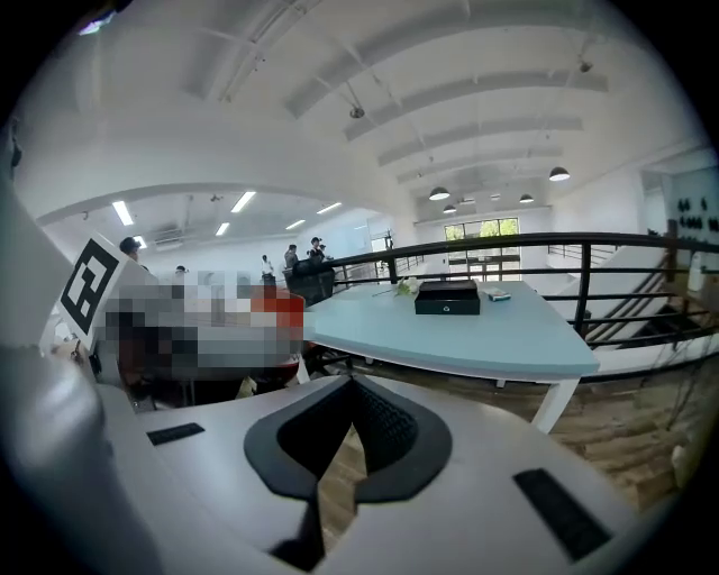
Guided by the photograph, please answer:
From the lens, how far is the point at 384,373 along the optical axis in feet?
4.411

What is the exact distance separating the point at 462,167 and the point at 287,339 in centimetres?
605.9

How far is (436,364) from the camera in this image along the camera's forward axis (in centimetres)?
39.2

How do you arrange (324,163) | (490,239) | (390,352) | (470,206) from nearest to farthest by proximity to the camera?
1. (390,352)
2. (490,239)
3. (324,163)
4. (470,206)

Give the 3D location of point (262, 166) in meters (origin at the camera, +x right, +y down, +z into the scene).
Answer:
(-1.293, -1.738, 1.867)

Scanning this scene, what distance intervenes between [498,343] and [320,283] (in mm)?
1479

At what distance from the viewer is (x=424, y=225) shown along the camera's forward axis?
608.9 centimetres

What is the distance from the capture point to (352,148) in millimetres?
3138

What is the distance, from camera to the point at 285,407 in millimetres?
66

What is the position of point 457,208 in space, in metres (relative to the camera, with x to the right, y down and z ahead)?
(3.671, -3.006, 5.208)

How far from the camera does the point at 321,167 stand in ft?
8.677

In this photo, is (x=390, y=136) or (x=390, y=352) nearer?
(x=390, y=352)

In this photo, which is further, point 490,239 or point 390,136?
point 390,136

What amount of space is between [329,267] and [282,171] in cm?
184.1

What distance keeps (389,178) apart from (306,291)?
14.978ft

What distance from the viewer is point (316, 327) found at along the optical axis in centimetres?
72.5

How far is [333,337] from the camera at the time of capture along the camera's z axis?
60.8 centimetres

